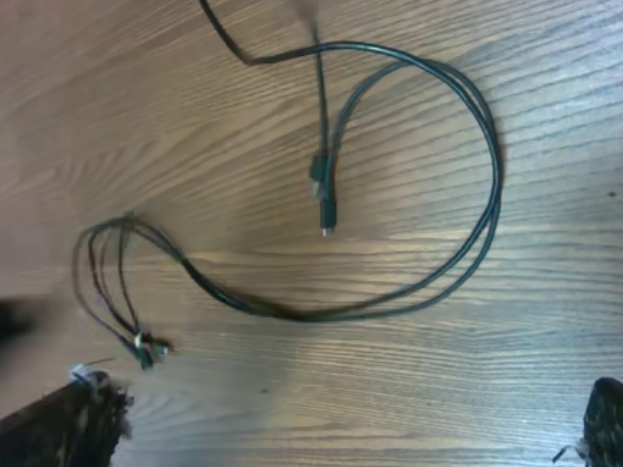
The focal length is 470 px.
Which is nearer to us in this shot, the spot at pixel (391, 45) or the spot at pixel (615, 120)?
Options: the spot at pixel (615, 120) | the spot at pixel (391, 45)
the spot at pixel (615, 120)
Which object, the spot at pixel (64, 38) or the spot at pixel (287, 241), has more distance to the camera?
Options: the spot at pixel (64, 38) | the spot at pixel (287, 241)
the spot at pixel (64, 38)
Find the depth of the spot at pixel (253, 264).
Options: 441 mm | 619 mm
441 mm
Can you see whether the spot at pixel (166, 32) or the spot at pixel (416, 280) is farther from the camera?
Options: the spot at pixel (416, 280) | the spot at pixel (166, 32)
the spot at pixel (166, 32)
